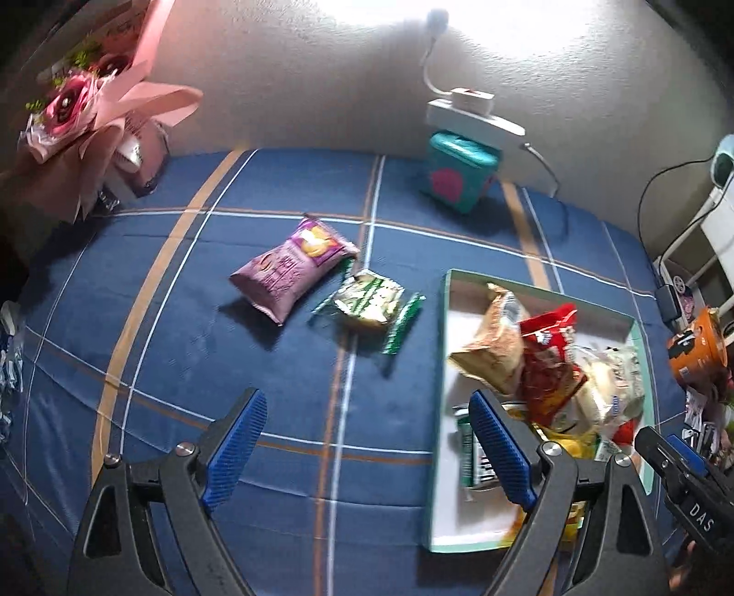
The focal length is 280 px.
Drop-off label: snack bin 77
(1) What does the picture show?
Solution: Robot grippers reach over a blue checked cloth with snack packets lying on it and in a shallow tray, with a bouquet and a power strip behind.
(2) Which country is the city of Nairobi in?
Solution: Kenya
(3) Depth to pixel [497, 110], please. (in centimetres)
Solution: 28.1 centimeters
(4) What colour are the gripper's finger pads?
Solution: Blue
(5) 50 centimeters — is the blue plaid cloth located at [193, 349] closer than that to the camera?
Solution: yes
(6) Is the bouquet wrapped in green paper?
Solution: No, the bouquet is wrapped in pink paper.
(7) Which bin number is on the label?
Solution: The label says bin 77.
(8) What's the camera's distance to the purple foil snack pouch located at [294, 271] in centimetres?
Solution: 22.7 centimeters
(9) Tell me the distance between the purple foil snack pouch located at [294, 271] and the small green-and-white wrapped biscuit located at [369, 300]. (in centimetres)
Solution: 6.8 centimeters
